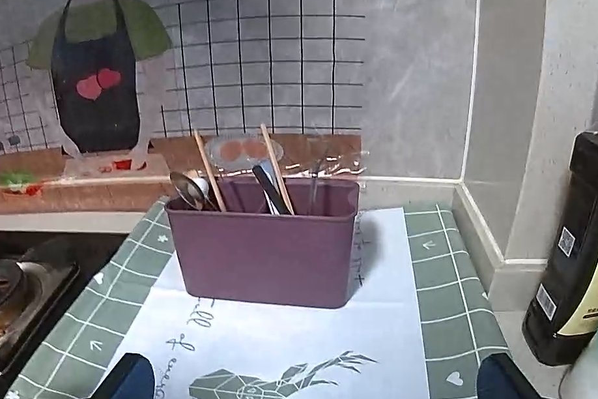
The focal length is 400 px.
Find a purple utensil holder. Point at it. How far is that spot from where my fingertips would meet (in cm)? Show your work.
Where the fingertips would meet: at (318, 351), depth: about 12.9 cm
Purple utensil holder: at (246, 253), depth: about 39.0 cm
Forward = object depth - fingertip depth = 39.0 - 12.9 = 26.1 cm
Right of the fingertips: about -6.9 cm
Down from the fingertips: about -2.5 cm
Distance = sqrt(forward^2 + right^2 + down^2) = sqrt(26.1^2 + (-6.9)^2 + (-2.5)^2) = 27.1 cm
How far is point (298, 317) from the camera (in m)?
0.406
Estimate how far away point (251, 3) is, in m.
0.443
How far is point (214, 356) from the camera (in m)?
0.359
